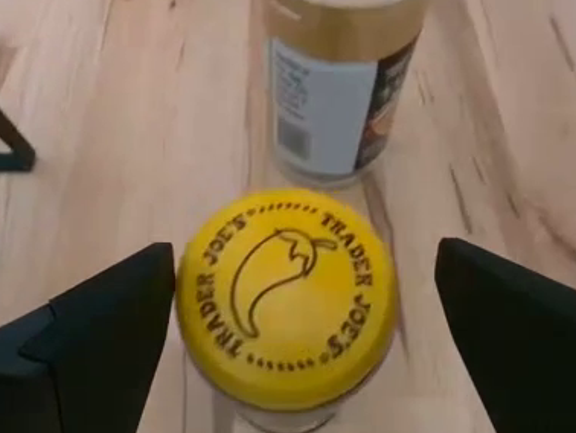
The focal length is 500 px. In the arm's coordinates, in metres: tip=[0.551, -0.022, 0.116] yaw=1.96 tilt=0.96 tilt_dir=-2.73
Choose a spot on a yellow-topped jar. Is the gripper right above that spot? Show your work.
Yellow-topped jar: at (287, 301)
Where the gripper would land: (310, 266)
Gap right in the image: about -0.006 m
Gap up in the image: about -0.008 m
Image right, in the arm's axes = (cos(yaw), sin(yaw)) = (cos(1.96), sin(1.96)) = (-0.379, 0.925)
Image up, in the arm's axes = (-sin(yaw), cos(yaw)) = (-0.925, -0.379)
Move = gap right * image right + gap up * image up = -0.006 * (-0.379, 0.925) + (-0.008) * (-0.925, -0.379) = (0.010, -0.003) m
Target = tip + move = (0.551, -0.022) + (0.010, -0.003) = (0.561, -0.025) m
Length of the move = sqrt(0.010^2 + (-0.003)^2) = 0.010 m
Lined up (within 0.02 m)? 0.010 < 0.02, so yes
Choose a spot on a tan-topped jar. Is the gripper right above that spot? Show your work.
Tan-topped jar: at (352, 40)
Where the gripper would land: (310, 266)
Gap right in the image: about 0.018 m
Gap up in the image: about 0.080 m
Image right, in the arm's axes = (cos(yaw), sin(yaw)) = (cos(1.96), sin(1.96)) = (-0.379, 0.925)
Image up, in the arm's axes = (-sin(yaw), cos(yaw)) = (-0.925, -0.379)
Move = gap right * image right + gap up * image up = 0.018 * (-0.379, 0.925) + 0.080 * (-0.925, -0.379) = (-0.081, -0.014) m
Target = tip + move = (0.551, -0.022) + (-0.081, -0.014) = (0.470, -0.036) m
Length of the move = sqrt((-0.081)^2 + (-0.014)^2) = 0.082 m
Lined up (within 0.02 m)? 0.082 >= 0.02, so no
